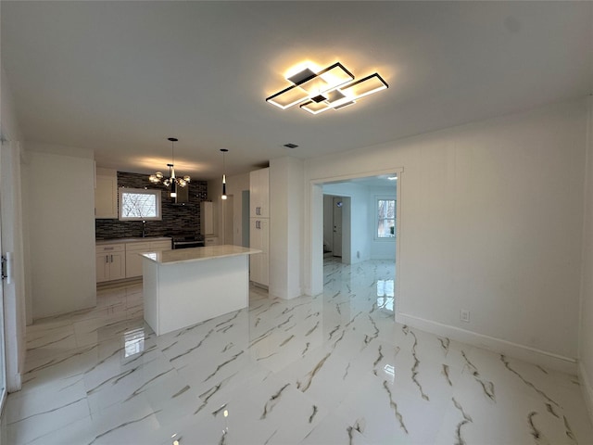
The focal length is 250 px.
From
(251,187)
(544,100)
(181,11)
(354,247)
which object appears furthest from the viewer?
(354,247)

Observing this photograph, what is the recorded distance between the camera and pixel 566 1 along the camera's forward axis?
48.1 inches

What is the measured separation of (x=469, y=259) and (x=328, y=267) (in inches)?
172

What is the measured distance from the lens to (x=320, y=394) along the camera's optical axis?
6.58 feet

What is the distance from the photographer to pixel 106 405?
6.21 ft

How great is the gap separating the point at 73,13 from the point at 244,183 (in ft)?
15.6

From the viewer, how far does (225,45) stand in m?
1.54

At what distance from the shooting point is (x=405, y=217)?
10.9 feet

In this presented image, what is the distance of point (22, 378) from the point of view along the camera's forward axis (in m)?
2.22

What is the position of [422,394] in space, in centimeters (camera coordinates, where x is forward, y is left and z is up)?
(201, -103, -140)

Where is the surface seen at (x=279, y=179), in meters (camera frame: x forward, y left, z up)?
(4.44, 0.31, 0.78)

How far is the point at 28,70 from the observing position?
1775 millimetres

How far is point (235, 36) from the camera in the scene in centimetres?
146

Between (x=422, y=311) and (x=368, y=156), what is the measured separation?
2.25 meters

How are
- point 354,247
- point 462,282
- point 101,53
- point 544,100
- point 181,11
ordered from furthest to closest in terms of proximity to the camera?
point 354,247, point 462,282, point 544,100, point 101,53, point 181,11

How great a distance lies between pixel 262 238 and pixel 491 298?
3.55 m

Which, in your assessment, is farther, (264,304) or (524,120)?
(264,304)

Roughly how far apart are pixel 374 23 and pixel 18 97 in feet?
9.84

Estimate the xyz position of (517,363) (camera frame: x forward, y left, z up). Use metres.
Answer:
(2.45, -2.20, -1.41)

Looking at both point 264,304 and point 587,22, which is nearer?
point 587,22

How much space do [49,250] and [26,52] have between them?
3.13 meters

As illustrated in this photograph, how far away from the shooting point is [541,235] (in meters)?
2.42

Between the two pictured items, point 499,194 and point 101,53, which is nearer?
point 101,53
